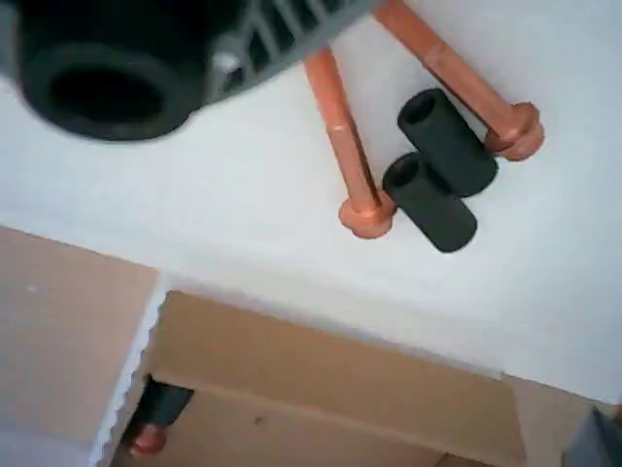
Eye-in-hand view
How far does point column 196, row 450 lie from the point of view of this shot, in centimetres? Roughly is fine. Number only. 24
